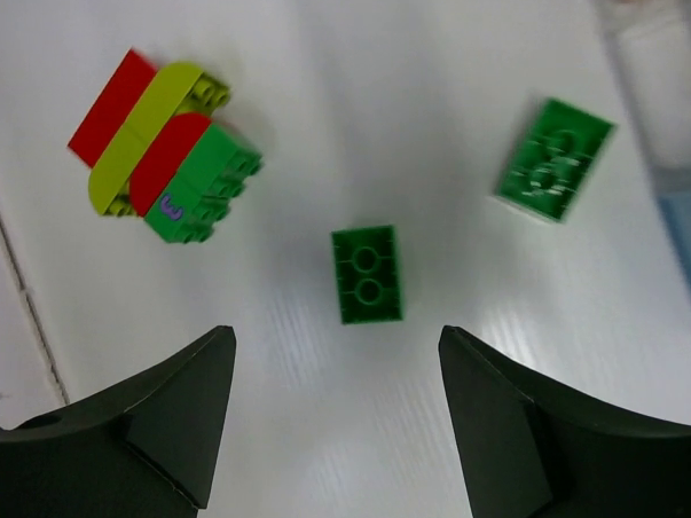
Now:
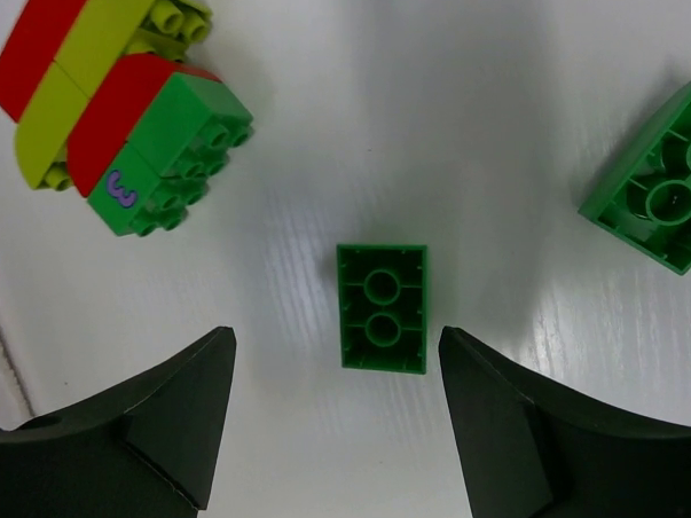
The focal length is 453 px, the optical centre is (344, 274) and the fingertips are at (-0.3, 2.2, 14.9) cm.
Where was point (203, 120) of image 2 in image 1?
[231, 154]
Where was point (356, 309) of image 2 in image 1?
[349, 279]
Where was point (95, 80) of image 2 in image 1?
[153, 134]
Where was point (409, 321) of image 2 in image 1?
[387, 283]
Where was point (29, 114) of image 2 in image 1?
[101, 161]
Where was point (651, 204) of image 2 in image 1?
[535, 180]
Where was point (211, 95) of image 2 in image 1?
[236, 137]
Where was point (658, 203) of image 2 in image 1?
[539, 179]
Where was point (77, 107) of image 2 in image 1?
[138, 153]
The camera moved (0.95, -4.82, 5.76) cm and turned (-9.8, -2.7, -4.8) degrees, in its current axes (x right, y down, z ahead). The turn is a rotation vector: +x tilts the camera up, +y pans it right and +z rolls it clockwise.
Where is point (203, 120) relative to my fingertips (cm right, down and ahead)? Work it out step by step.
In image 1: (231, 154)
Lens distortion: small
With the camera's turn undone = (231, 154) rotated by (9.8, 2.7, 4.8) degrees = (261, 59)
Parallax in y = 59 − 120 = -61 px
Pixels from centre = 59 − 274 = -215 px
Depth = (focal length × move down − pixels from centre × move ahead) ÷ parallax = (453 × (-4.82) − (-215) × 5.76) ÷ (-61) = (-2183.46 − (-1238.4)) ÷ (-61) = -945.06 ÷ (-61) = 15.5 cm
Right of the camera = (x − centre x) × depth ÷ focal length = (203 − 344) × 15.5 ÷ 453 = -4.8 cm
Down from the camera = (y − centre y) × depth ÷ focal length = (120 − 274) × 15.5 ÷ 453 = -5.3 cm
Offset = (right, down, depth) − fingertips = (-4.8, -5.3, 15.5) − (-0.3, 2.2, 14.9) = (-4.5, -7.5, 0.6) cm
If I closed now, would that point be between the fingertips? no
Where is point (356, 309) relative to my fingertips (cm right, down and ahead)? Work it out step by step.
In image 1: (349, 279)
Lens distortion: small
With the camera's turn undone = (349, 279) rotated by (9.8, 2.7, 4.8) degrees = (373, 202)
Parallax in y = 202 − 309 = -107 px
Pixels from centre = 202 − 274 = -72 px
Depth = (focal length × move down − pixels from centre × move ahead) ÷ parallax = (453 × (-4.82) − (-72) × 5.76) ÷ (-107) = (-2183.46 − (-414.72)) ÷ (-107) = -1768.74 ÷ (-107) = 16.5 cm
Right of the camera = (x − centre x) × depth ÷ focal length = (356 − 344) × 16.5 ÷ 453 = 0.4 cm
Down from the camera = (y − centre y) × depth ÷ focal length = (309 − 274) × 16.5 ÷ 453 = 1.3 cm
Offset = (right, down, depth) − fingertips = (0.4, 1.3, 16.5) − (-0.3, 2.2, 14.9) = (0.7, -0.9, 1.6) cm
If I closed now, would that point be between the fingertips? no
